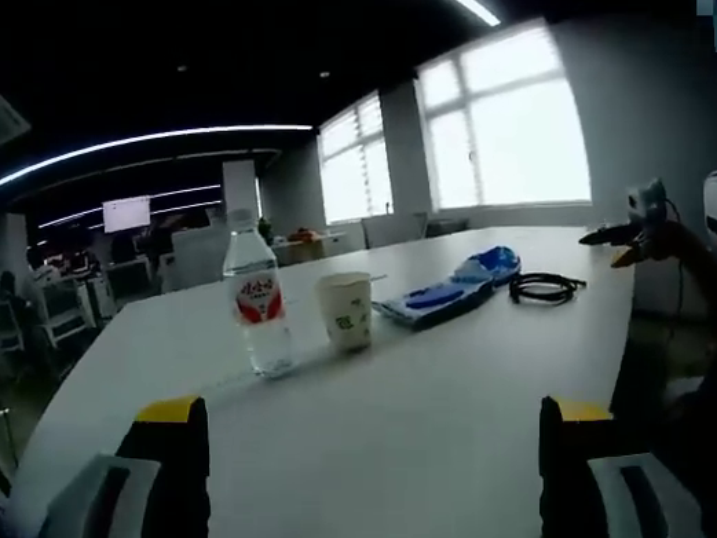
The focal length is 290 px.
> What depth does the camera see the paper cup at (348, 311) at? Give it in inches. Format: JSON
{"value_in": 13.0}
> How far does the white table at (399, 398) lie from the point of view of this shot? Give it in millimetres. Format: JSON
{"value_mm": 223}
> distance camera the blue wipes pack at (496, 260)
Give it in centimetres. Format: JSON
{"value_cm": 55.5}
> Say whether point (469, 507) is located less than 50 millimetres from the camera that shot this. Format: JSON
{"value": false}
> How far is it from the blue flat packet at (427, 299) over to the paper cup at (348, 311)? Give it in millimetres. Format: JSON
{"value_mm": 158}
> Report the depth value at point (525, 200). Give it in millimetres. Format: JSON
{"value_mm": 2197}
